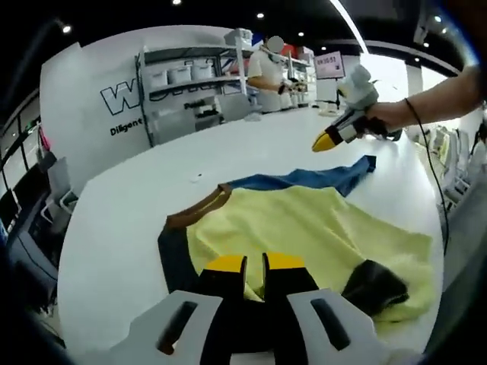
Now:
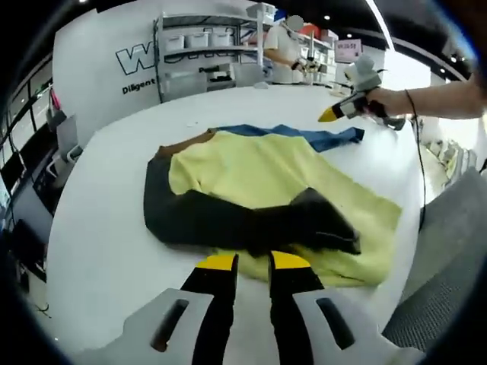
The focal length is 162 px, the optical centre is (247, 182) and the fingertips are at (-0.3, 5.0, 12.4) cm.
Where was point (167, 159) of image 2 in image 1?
[181, 234]
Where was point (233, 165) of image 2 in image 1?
[265, 236]
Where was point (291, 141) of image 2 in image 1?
[321, 195]
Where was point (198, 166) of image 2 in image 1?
[225, 245]
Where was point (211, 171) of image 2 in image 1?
[243, 249]
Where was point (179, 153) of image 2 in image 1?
[197, 228]
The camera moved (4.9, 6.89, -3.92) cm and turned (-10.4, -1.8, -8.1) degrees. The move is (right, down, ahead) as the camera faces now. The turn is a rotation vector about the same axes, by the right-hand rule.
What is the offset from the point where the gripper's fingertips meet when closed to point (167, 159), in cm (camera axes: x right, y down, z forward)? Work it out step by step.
Match in image 1: (181, 234)
Lens distortion: too large to triangulate
Depth by eye: about 27.5 cm
Right of the camera: about -15.1 cm
Down from the camera: about -4.3 cm
Offset = (right, down, depth) - fingertips = (-15.1, -4.3, 27.5) - (-0.3, 5.0, 12.4) = (-14.8, -9.3, 15.1) cm
Would the fingertips close on that exact spot? no
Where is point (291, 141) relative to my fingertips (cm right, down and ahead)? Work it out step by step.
Match in image 1: (321, 195)
Lens distortion: too large to triangulate
Depth by eye: about 28.0 cm
Right of the camera: about 7.9 cm
Down from the camera: about -7.4 cm
Offset = (right, down, depth) - fingertips = (7.9, -7.4, 28.0) - (-0.3, 5.0, 12.4) = (8.2, -12.4, 15.6) cm
Would the fingertips close on that exact spot? no
